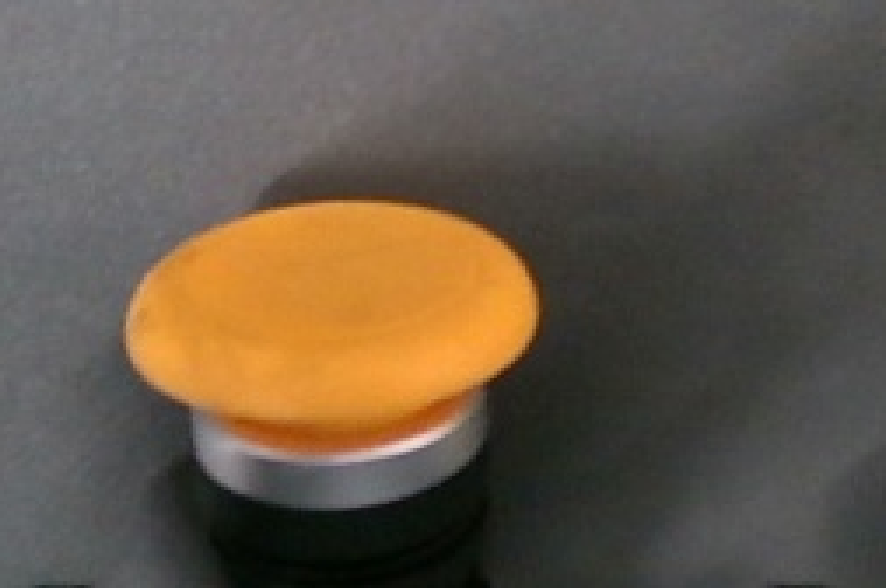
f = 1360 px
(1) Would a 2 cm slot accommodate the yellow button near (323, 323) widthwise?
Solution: no
